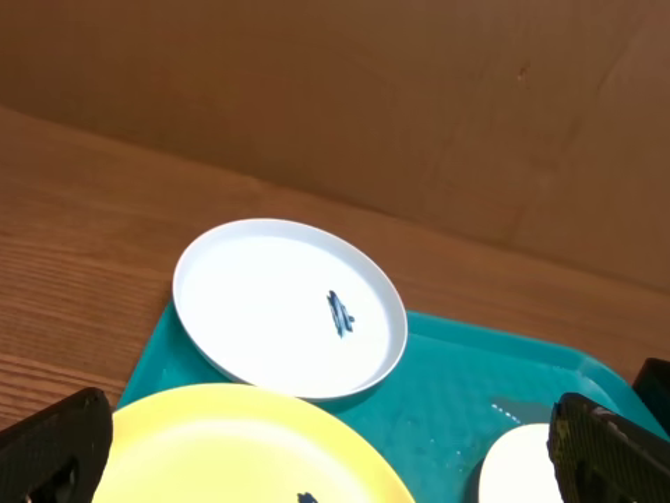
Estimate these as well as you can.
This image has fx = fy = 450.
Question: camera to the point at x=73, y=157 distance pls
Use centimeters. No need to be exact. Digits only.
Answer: 50

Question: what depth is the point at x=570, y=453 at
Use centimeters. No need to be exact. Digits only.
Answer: 9

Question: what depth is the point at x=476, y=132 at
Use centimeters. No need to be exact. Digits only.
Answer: 57

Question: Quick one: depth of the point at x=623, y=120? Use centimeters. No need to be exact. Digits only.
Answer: 55

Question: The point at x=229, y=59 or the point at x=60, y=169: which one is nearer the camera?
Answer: point at x=60, y=169

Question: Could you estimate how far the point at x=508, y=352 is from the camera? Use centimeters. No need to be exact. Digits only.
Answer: 42

